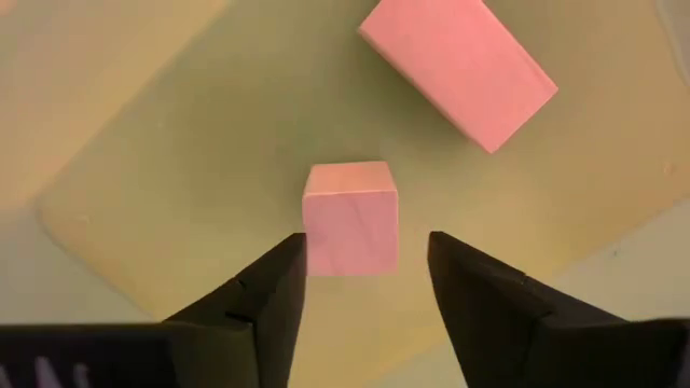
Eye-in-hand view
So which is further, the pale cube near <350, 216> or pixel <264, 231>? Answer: pixel <264, 231>
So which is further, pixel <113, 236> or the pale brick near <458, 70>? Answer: pixel <113, 236>
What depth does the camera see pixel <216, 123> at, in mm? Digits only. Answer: 133
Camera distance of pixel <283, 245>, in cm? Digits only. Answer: 9.4
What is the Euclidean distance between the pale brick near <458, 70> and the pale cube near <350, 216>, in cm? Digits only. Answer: 5.7
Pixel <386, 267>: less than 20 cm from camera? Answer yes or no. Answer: yes
